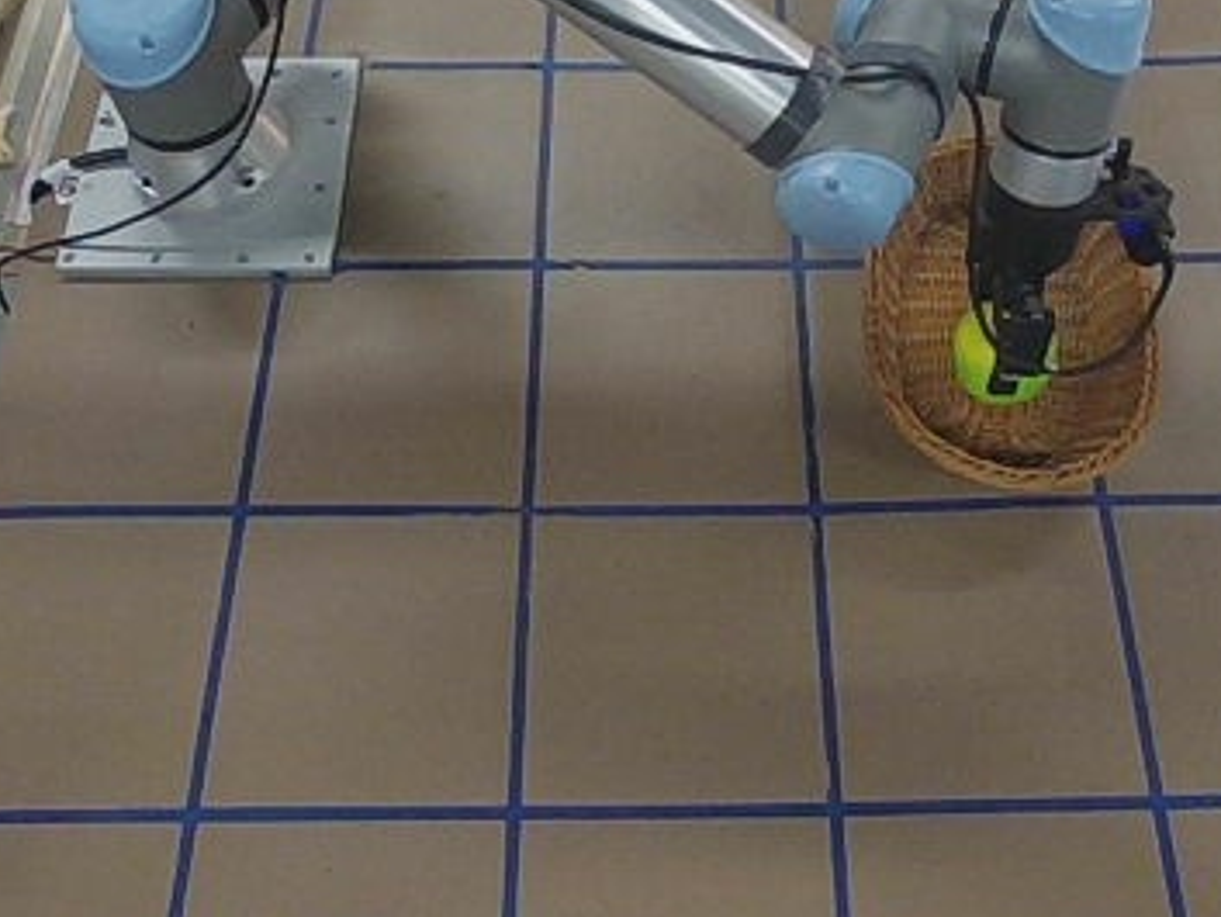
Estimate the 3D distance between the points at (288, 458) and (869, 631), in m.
0.506
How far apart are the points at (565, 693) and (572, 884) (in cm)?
13.7
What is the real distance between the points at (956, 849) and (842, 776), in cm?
9.5
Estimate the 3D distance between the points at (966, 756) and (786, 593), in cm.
18.1
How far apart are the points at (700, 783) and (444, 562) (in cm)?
27.0
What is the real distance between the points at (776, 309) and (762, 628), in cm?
29.4
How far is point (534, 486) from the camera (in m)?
1.078
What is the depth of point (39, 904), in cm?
91.7
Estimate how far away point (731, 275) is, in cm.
117.8
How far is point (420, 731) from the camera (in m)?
0.978
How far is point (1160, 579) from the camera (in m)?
1.030
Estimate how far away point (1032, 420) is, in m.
1.084
